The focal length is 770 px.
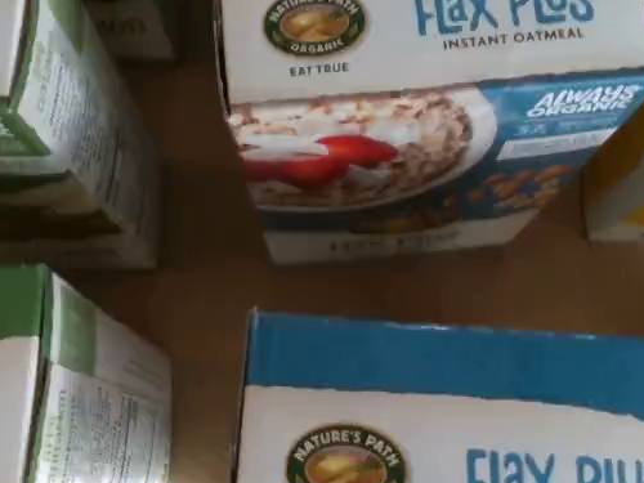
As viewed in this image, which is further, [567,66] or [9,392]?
[567,66]

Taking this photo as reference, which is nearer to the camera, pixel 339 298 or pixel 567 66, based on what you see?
pixel 567 66

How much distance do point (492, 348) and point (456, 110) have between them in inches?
2.82

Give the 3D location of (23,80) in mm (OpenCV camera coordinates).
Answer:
(-85, -46, 222)

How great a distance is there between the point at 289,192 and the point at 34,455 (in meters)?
0.13

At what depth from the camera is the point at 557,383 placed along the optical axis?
0.649 ft

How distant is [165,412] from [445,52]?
228 mm

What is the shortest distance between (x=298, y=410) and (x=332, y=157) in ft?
0.30

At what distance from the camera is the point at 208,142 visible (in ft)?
1.41

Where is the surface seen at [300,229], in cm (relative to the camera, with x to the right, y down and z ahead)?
(-0.9, -0.5, 33.7)

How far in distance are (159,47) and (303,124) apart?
223 millimetres

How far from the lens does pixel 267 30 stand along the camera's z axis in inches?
8.76

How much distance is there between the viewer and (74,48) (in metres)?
0.26

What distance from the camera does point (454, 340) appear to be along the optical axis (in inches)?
7.92

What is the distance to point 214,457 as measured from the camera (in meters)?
0.39

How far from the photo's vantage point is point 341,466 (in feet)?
0.63

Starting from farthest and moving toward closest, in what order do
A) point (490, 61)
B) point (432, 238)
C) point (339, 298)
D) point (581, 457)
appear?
point (339, 298) > point (432, 238) > point (490, 61) > point (581, 457)

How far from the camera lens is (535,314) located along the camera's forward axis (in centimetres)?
40.3

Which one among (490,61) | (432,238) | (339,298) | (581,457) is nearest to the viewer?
(581,457)

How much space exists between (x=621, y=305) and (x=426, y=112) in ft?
0.75

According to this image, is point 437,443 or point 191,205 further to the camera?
point 191,205

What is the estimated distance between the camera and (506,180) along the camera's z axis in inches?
11.57

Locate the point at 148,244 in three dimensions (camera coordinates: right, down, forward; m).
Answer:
(-0.086, 0.001, 0.383)
